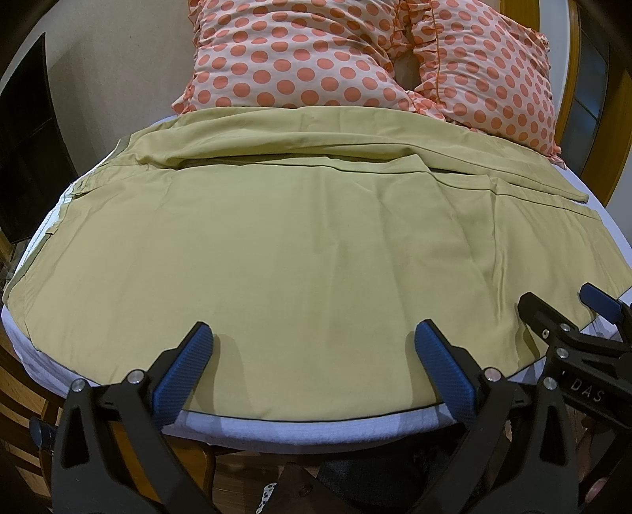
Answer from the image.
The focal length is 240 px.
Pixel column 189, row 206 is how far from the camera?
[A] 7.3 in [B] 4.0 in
[A] 7.3 in
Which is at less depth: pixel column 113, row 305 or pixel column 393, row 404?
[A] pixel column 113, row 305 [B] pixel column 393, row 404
[B] pixel column 393, row 404
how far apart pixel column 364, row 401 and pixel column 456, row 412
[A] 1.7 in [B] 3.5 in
[A] 1.7 in
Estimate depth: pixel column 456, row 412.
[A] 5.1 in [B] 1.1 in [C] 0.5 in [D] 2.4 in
[D] 2.4 in
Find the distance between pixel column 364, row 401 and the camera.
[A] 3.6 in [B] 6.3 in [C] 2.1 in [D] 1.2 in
[A] 3.6 in
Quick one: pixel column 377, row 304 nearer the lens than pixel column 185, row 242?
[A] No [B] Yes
[B] Yes
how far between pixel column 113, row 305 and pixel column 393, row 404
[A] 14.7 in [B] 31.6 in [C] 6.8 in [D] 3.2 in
[C] 6.8 in
